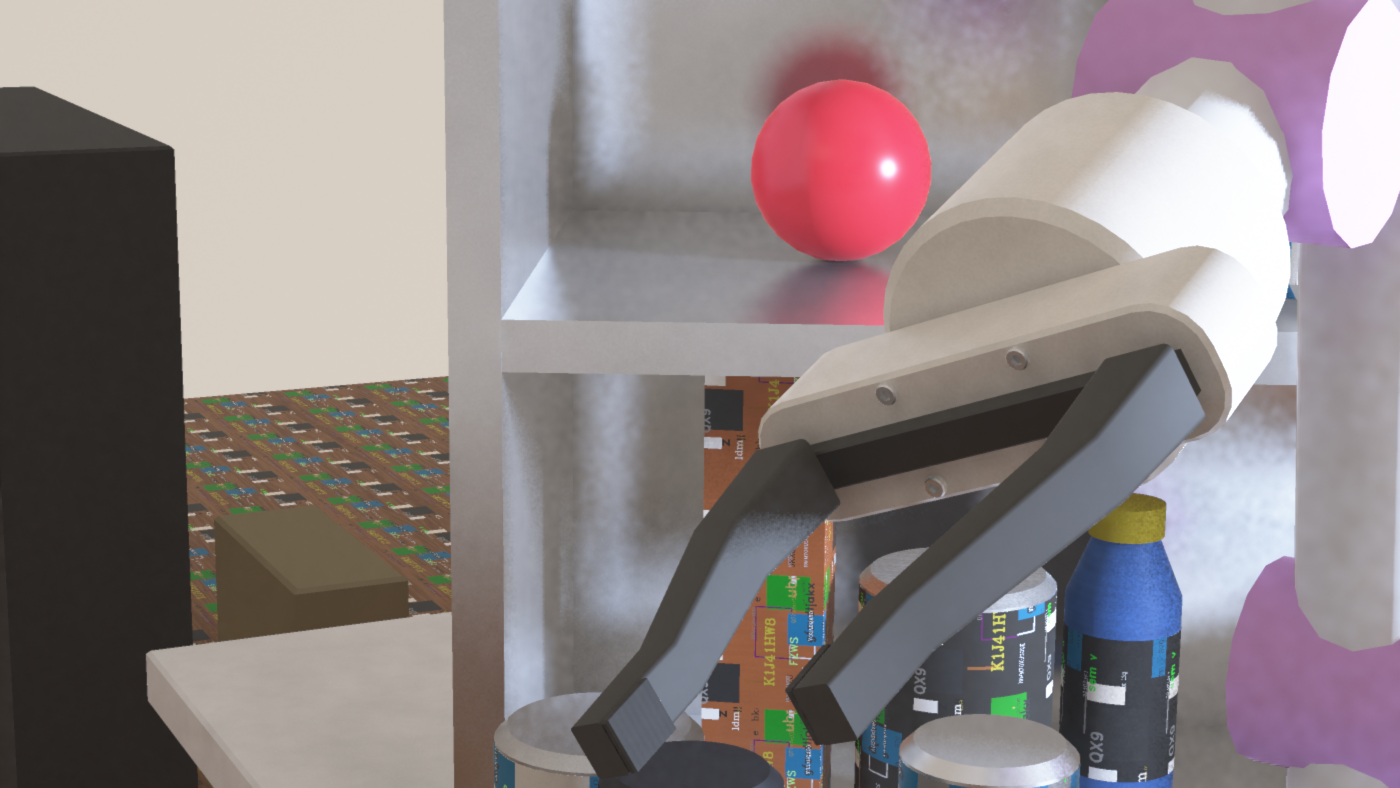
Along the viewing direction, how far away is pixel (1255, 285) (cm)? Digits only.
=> 48.1
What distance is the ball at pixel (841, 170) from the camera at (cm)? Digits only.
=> 86.2
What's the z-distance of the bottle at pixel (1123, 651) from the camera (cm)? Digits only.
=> 94.6
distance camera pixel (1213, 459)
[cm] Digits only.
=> 104.0
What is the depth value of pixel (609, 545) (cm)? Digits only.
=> 105.8
